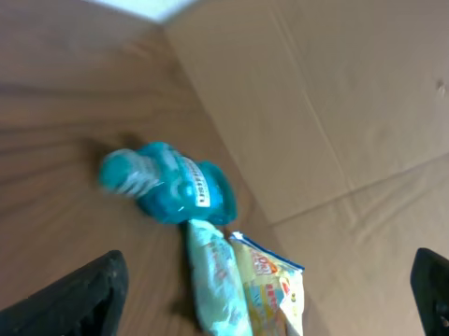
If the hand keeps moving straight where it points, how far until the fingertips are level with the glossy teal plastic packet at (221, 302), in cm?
11.7 cm
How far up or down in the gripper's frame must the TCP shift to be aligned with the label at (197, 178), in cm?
6.2 cm down
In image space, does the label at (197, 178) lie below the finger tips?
no
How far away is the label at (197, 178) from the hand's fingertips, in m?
0.212 m
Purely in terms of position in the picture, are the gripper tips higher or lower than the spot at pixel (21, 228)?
lower
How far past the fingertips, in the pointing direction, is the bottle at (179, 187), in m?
0.168 m
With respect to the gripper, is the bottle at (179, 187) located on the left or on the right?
left
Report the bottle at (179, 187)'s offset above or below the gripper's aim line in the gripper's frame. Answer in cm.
5.9 cm down
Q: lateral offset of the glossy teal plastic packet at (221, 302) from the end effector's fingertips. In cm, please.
3.8 cm left
